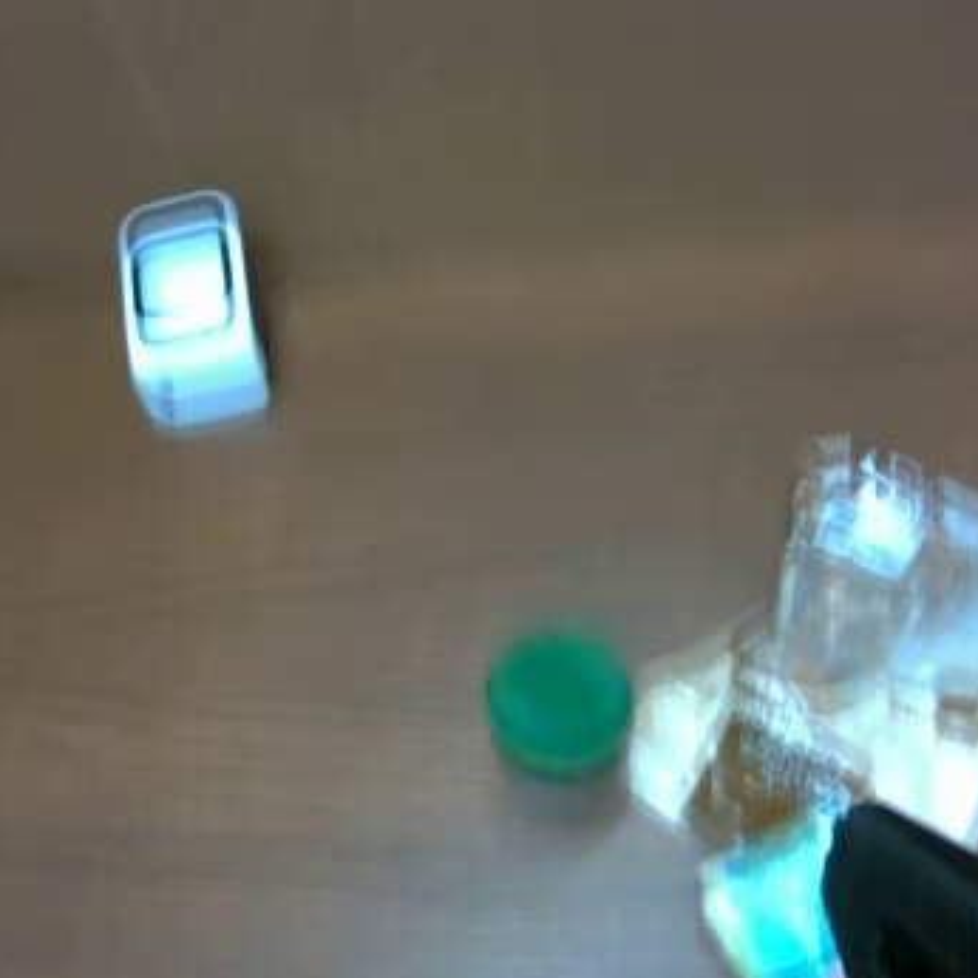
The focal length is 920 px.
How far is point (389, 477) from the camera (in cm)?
60.3
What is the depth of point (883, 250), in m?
0.62
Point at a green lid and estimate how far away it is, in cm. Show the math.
Position in the image: (559, 681)
Endpoints: (559, 633), (559, 778)
Apparent size = 778 - 633 = 145 px
Physical size ~ 6.4 cm
Distance from the camera = focal length * physical size / apparent size = 920 * 6.4 / 145 = 40.6 cm
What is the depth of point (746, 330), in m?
0.61
